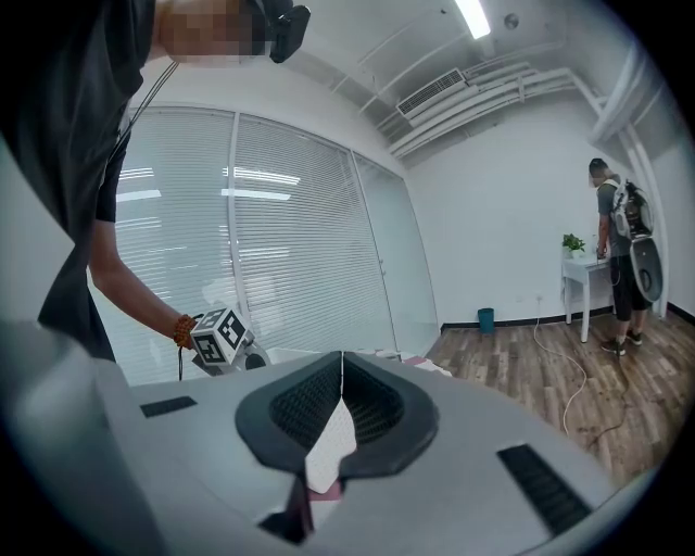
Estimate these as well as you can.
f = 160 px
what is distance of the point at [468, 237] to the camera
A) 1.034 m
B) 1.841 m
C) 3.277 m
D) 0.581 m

B

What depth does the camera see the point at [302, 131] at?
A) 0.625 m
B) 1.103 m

B

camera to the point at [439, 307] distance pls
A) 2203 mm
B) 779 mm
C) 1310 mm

A

